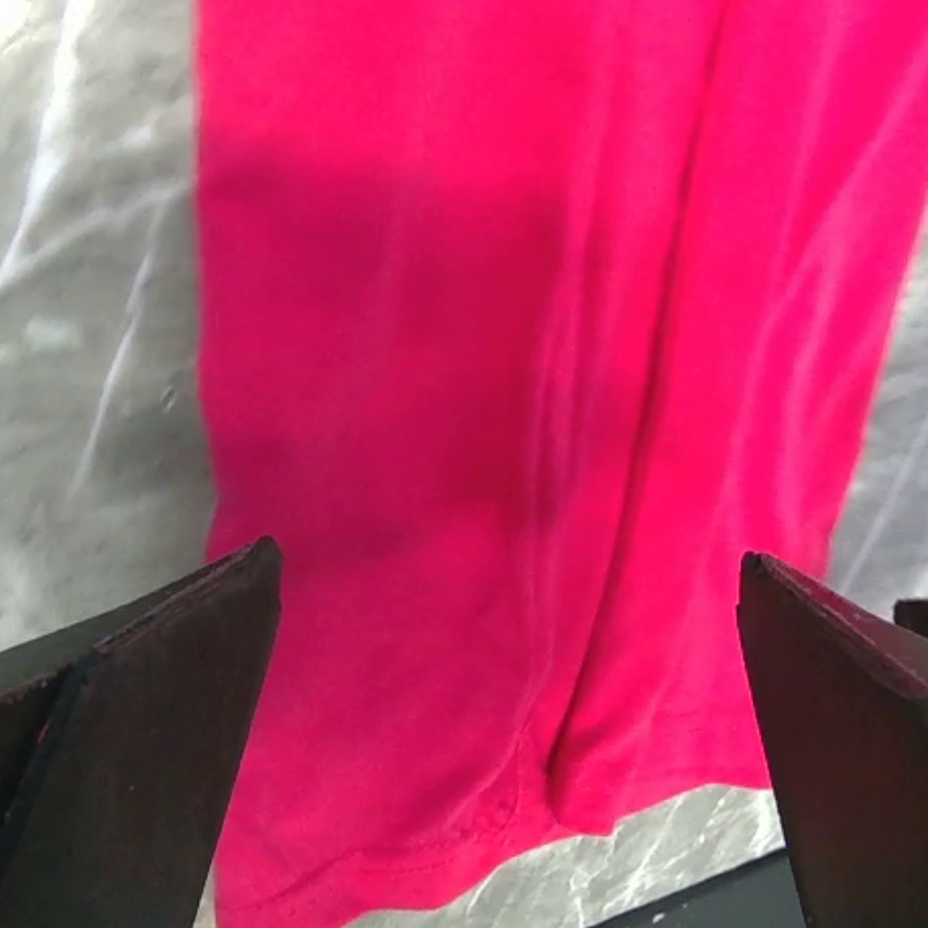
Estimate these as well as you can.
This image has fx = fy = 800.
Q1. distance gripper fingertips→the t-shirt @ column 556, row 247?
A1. 7.8 cm, roughly.

